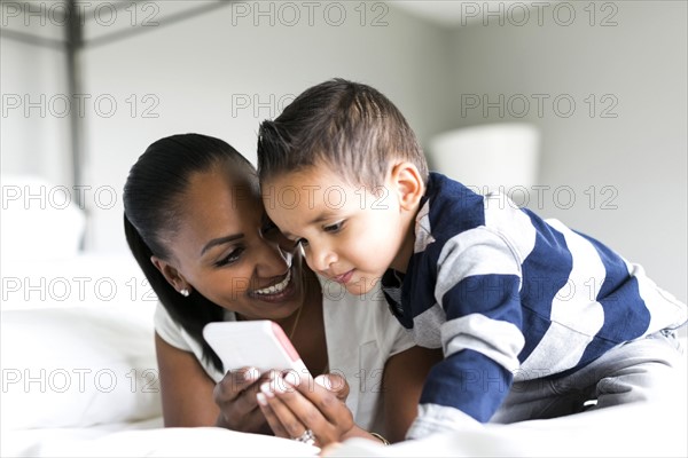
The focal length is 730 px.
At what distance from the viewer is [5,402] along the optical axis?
114 centimetres

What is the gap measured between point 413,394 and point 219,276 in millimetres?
318

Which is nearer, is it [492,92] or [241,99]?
[241,99]

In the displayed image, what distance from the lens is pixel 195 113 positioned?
236cm

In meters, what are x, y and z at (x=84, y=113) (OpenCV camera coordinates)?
(-0.72, -0.32, 2.03)

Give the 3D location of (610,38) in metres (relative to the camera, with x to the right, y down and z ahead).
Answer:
(1.27, -0.91, 3.47)

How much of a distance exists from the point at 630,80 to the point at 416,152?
9.14 feet

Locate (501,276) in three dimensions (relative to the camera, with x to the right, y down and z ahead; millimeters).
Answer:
(167, 50, 775)

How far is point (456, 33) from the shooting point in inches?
157

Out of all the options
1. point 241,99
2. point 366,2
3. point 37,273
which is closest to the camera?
point 37,273

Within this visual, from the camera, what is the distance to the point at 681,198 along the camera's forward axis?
321 centimetres

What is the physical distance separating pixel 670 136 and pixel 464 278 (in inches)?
111

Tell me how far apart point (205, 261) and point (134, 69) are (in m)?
1.33

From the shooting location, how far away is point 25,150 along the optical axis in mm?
1906

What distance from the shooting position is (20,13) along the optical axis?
6.18 feet

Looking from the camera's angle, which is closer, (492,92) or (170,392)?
(170,392)

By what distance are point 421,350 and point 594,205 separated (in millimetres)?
2809

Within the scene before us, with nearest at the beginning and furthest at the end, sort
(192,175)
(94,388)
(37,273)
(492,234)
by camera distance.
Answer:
(492,234) → (192,175) → (94,388) → (37,273)

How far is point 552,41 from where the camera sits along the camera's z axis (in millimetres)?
3713

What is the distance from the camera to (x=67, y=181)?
6.60ft

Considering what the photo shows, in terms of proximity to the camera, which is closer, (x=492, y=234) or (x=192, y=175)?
(x=492, y=234)

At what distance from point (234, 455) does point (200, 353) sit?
0.65 m

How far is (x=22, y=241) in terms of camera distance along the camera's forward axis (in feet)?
5.30
